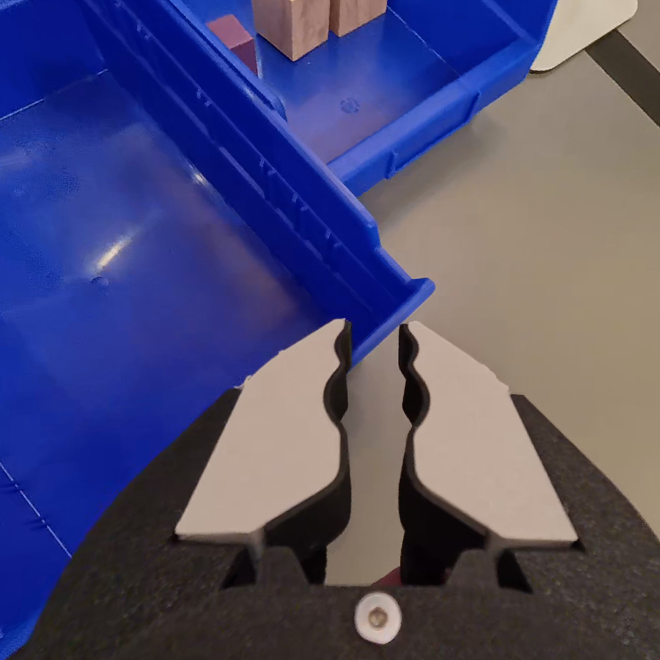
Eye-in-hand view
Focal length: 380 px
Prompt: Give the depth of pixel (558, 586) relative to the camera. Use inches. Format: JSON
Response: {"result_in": 2.0}

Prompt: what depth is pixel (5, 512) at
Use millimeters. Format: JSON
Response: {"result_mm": 193}

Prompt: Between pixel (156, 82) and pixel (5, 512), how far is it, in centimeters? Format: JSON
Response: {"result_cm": 23.3}

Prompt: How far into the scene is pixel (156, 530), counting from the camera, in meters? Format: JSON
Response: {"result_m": 0.064}

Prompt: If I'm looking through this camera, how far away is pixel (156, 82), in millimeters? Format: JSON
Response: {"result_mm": 233}

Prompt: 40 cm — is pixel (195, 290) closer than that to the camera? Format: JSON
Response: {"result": true}

